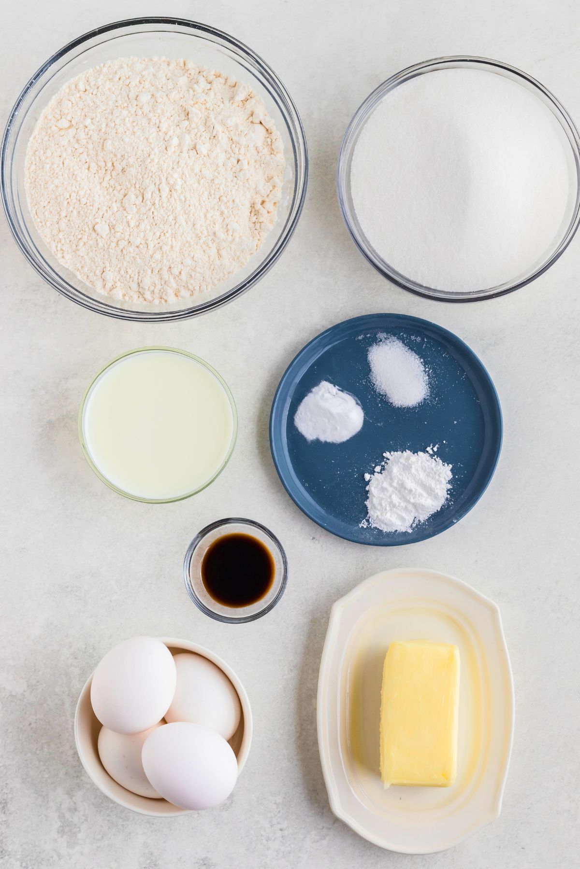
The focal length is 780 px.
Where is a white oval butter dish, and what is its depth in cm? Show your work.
Pixel: (362, 709)
Edge pixels: (411, 568), (416, 852)
Size in the image = √((416 − 411)² + (852 − 568)²) = 284 px
Real size ≈ 16.8 cm
Distance = focal length × real size / size in the image = 780 × 16.8 / 284 = 46.1 cm
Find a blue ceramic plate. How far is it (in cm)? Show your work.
Pixel: (386, 425)
Edge pixels: (277, 467), (494, 386)
Size in the image = √((494 − 277)² + (467 − 386)²) = 232 px
Real size ≈ 14.0 cm
Distance = focal length × real size / size in the image = 780 × 14.0 / 232 = 47.1 cm
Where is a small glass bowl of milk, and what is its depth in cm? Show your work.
Pixel: (158, 425)
Edge pixels: (78, 425), (237, 423)
Size in the image = √((237 − 78)² + (425 − 423)²) = 159 px
Real size ≈ 9.4 cm
Distance = focal length × real size / size in the image = 780 × 9.4 / 159 = 46.1 cm
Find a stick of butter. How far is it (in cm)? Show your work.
Pixel: (420, 713)
Edge pixels: (418, 783), (422, 642)
Size in the image = √((422 − 418)² + (783 − 642)²) = 141 px
Real size ≈ 7.9 cm
Distance = focal length × real size / size in the image = 780 × 7.9 / 141 = 43.7 cm
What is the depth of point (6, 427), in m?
0.473
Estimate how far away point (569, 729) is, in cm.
47.5
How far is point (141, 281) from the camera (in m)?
0.437
